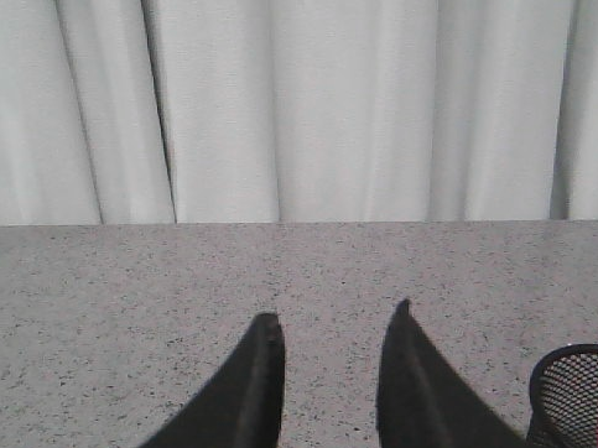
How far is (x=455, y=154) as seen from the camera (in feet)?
2.07

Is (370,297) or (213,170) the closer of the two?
(370,297)

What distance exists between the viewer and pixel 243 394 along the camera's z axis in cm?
8.7

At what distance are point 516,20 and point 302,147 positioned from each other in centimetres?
24.2

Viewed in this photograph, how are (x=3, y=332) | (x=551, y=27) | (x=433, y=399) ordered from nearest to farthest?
(x=433, y=399) → (x=3, y=332) → (x=551, y=27)

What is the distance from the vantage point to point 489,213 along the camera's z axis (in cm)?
64.6

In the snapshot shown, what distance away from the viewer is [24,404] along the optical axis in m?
0.43

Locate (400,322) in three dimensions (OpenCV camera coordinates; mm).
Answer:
(18, 18, 110)

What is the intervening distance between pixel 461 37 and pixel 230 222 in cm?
29.6

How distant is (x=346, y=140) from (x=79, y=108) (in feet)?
0.84

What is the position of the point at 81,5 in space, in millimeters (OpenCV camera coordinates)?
(-190, -191, 538)

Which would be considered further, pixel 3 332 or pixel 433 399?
pixel 3 332

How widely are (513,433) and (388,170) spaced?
54.1 cm

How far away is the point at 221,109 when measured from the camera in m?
0.57

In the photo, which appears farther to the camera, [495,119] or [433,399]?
[495,119]

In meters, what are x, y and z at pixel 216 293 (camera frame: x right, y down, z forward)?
(-0.070, 0.059, 0.531)

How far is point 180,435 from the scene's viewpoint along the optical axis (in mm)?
76

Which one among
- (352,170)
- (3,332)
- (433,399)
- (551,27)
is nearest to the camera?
(433,399)

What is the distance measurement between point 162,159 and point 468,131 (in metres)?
0.31

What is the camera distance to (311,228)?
62.8 cm

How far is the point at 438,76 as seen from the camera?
0.58m

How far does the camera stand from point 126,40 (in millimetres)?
538

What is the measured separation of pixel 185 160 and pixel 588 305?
0.39 meters
